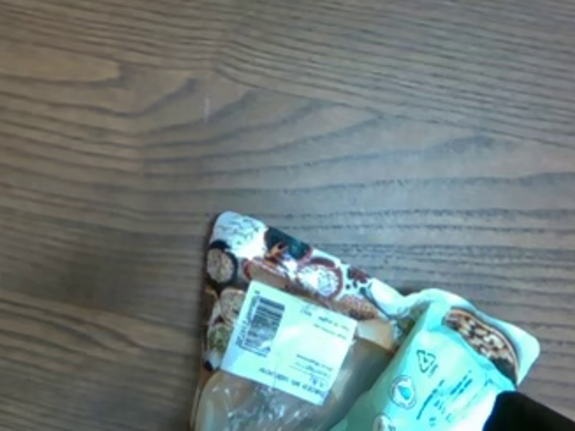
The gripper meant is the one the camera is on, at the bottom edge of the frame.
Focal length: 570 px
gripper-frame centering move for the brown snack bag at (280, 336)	Right 0.03 m, down 0.08 m.
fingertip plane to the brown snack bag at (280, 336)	0.12 m.
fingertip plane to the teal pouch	0.10 m.
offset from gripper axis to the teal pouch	Right 0.08 m, down 0.10 m.
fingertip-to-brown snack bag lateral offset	Right 0.03 m.
